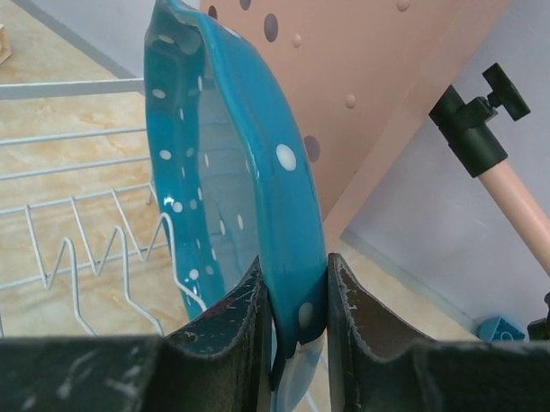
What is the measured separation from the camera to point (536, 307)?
350 mm

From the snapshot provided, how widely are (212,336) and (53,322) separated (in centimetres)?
25.5

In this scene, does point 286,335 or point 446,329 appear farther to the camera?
point 446,329

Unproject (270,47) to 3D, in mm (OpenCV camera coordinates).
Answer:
(-3, -121, 299)

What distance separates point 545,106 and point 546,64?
0.030m

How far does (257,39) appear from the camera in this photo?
31.0cm

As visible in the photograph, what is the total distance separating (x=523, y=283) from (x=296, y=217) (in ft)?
1.101

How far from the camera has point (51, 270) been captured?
0.303m

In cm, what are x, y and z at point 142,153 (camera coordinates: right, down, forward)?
(-12.7, -5.1, 39.4)

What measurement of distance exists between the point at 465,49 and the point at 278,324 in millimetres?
156

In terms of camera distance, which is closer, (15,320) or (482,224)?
(15,320)

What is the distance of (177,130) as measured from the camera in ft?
0.811

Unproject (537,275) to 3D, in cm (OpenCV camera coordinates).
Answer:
(24.4, 6.5, 33.5)

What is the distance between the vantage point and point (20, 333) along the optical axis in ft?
0.894

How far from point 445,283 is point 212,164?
280 mm

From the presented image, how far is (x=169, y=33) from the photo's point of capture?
18.9 centimetres

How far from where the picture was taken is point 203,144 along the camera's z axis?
0.767 feet

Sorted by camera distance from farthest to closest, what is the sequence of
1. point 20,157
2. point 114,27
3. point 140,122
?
point 114,27 > point 140,122 > point 20,157

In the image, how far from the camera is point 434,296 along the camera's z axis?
15.16 inches

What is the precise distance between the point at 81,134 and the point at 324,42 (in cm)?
22.9

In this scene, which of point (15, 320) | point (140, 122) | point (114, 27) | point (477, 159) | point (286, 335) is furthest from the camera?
point (114, 27)

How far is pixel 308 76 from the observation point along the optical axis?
271 mm

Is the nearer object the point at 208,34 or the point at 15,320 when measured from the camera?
the point at 208,34
